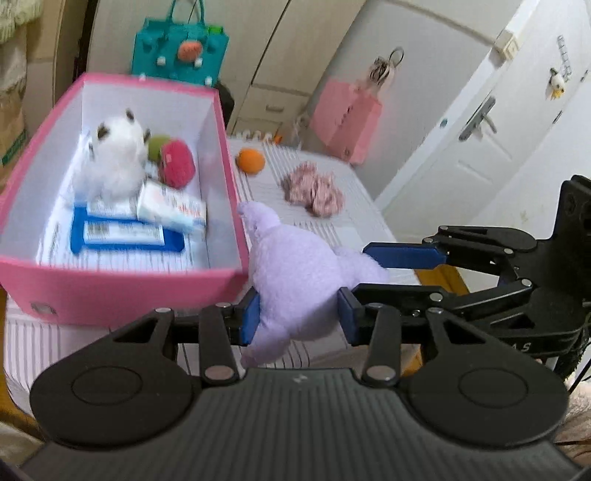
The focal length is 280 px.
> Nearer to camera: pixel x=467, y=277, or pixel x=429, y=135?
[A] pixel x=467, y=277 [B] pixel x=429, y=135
B
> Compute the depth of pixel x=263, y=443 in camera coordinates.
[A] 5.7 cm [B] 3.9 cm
B
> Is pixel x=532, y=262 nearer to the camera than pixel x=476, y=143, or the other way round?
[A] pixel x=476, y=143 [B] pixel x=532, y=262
B
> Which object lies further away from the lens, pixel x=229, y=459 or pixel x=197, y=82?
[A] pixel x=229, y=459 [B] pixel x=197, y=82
B
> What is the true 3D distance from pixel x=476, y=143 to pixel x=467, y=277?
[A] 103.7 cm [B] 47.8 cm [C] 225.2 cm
A
